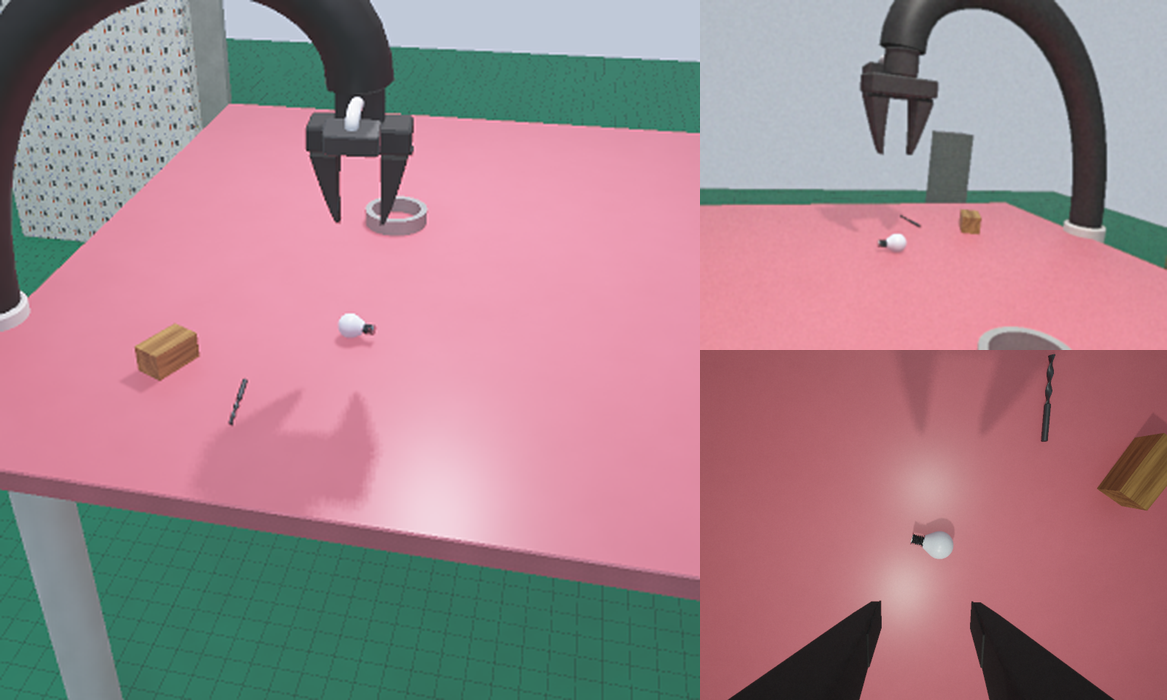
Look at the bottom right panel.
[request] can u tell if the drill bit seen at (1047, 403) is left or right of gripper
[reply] Compared with the jaws, the drill bit seen at (1047, 403) is off to the right.
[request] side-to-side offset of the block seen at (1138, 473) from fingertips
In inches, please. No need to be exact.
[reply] To line the gripper up with the block seen at (1138, 473), it needs to move 8 inches to the right.
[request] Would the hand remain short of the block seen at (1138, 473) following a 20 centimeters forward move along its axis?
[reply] No.
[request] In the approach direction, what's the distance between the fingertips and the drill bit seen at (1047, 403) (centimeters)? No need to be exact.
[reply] In the pointing direction, the distance still to close between the jaws and the drill bit seen at (1047, 403) is 16 centimeters.
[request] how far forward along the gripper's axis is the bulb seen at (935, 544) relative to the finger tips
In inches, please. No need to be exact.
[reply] The gripper's remaining advance to be level with the bulb seen at (935, 544) is 5 inches.
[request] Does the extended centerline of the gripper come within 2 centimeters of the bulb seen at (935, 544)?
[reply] Yes.
